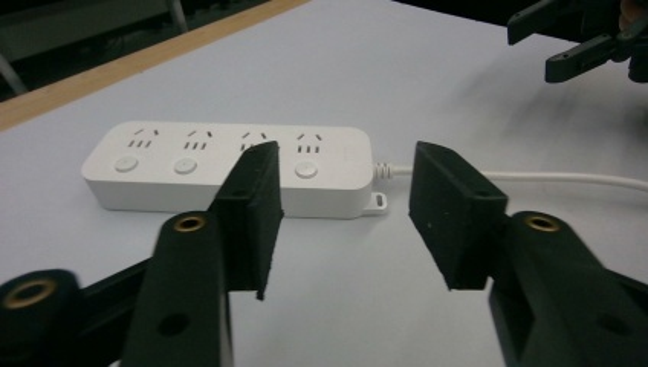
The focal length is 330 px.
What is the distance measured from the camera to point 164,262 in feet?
0.209

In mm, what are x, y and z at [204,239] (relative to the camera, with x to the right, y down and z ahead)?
(-26, 12, 70)

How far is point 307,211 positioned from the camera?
9.14 inches

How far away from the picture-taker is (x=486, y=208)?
7.7 cm

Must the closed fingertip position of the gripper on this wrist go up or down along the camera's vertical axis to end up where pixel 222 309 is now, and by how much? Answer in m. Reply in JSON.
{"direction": "down", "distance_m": 0.026}

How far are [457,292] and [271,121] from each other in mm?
215

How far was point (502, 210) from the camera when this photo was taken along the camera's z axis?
0.077m

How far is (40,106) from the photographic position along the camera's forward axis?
35.7cm

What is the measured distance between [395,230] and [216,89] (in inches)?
9.62

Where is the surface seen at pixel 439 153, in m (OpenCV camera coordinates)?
(0.034, -0.009, 0.098)

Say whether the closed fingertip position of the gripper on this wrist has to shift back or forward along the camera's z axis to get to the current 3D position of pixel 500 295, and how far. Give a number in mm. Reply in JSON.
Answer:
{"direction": "back", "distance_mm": 31}

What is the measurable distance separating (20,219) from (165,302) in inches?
10.25

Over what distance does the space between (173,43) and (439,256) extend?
1.634 feet

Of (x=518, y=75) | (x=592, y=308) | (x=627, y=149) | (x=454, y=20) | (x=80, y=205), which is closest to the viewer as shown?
(x=592, y=308)

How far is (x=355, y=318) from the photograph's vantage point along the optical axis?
0.187 m

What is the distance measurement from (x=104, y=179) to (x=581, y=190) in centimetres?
35.0

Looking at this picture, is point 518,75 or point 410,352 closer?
point 410,352

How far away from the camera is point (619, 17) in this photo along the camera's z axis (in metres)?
0.270

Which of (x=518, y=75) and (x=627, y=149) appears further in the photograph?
(x=518, y=75)

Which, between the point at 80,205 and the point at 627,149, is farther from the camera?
the point at 627,149

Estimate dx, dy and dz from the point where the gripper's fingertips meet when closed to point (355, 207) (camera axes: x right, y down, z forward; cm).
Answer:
(1.7, 2.1, 12.1)

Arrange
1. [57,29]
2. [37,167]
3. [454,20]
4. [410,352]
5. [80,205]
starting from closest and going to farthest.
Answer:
[410,352]
[80,205]
[37,167]
[454,20]
[57,29]

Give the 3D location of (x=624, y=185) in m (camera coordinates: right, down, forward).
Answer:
(0.215, 0.001, 0.235)

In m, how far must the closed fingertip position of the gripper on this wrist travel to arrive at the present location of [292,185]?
0.113

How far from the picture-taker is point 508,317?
0.236 feet

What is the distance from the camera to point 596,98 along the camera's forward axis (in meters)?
0.347

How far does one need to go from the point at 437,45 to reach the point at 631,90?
0.216 meters
